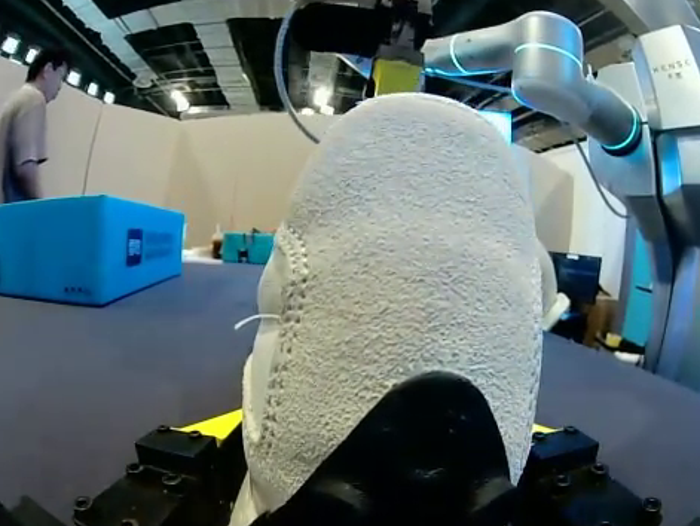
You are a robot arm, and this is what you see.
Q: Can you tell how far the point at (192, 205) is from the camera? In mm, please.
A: It's roughly 2384 mm from the lens.
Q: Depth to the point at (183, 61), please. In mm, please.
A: Depth: 4266 mm.
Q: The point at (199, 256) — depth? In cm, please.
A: Roughly 176.5 cm.
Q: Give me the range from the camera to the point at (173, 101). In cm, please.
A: The depth is 503.6 cm.
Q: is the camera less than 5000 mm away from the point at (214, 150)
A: Yes.
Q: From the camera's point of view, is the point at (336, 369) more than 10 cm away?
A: No.
